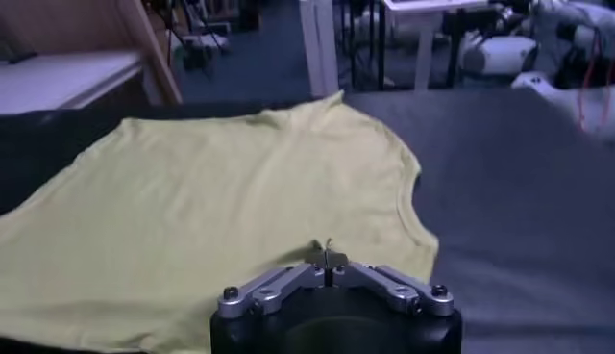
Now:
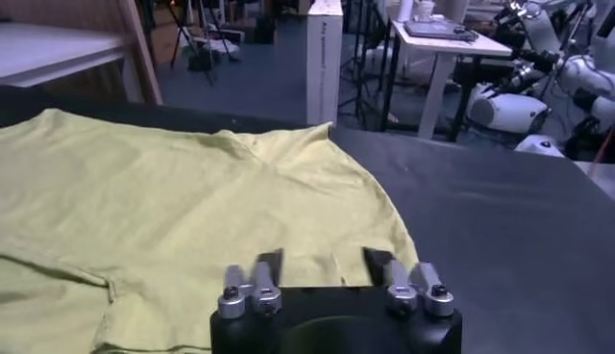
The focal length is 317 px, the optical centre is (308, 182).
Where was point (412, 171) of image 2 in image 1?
[411, 116]
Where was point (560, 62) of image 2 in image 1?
[535, 1]
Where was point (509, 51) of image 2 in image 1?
[486, 1]
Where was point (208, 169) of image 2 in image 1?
[262, 140]
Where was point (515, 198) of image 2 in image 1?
[489, 122]
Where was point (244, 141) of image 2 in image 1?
[281, 116]
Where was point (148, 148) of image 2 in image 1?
[211, 134]
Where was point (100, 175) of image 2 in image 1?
[187, 157]
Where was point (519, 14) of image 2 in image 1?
out of view
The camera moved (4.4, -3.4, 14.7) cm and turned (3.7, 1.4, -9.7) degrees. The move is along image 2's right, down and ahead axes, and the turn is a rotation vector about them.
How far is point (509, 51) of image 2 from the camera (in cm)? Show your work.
In image 1: (486, 1)
Lens distortion: small
Without the rotation = (486, 1) rotated by (-3.7, -1.4, 9.7) degrees = (496, 59)
Parallax in x = 496 - 509 = -13 px
Pixels from centre = 496 - 308 = 188 px
Depth = (focal length · move right - pixels from centre · move ahead) / parallax = (317 · 4.4 - 188 · 14.7) / (-13) = (1394.8 - 2763.6) / (-13) = -1368.8 / (-13) = 105.3 cm
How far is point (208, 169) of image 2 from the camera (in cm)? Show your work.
In image 1: (262, 140)
Lens distortion: small
Without the rotation = (262, 140) rotated by (-3.7, -1.4, 9.7) degrees = (260, 153)
Parallax in x = 260 - 208 = 52 px
Pixels from centre = 260 - 308 = -48 px
Depth = (focal length · move right - pixels from centre · move ahead) / parallax = (317 · 4.4 - (-48) · 14.7) / 52 = (1394.8 - (-705.6)) / 52 = 2100.4 / 52 = 40.4 cm
